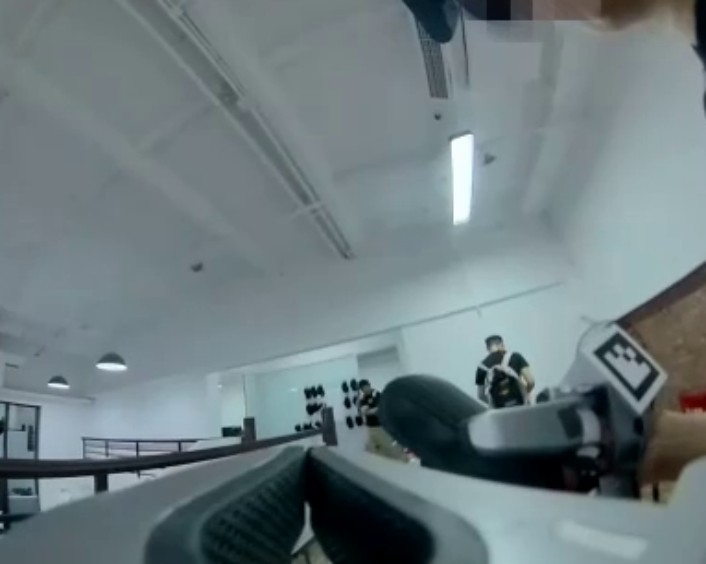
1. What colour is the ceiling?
White or pale grey
2. Estimate depth: the spot located at 437,415. (in m)
0.19 m
3. is the spot at 235,109 more distant from the lens than the spot at 107,345
Reply YES or NO.
NO
4. How distant is the spot at 235,109 from the spot located at 437,415? (in m)
2.59 m
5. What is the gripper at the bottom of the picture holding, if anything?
Nothing that can be seen
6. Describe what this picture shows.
A tilted wide-angle view from a gripper looks up across a bright room with a white ceiling, hanging lamps, dark railings, a person wearing a backpack, and another gripper-like device with a black-and-white square marker.
7. Please report the distance between the lens and the spot at 319,397. (in m)
5.57 m
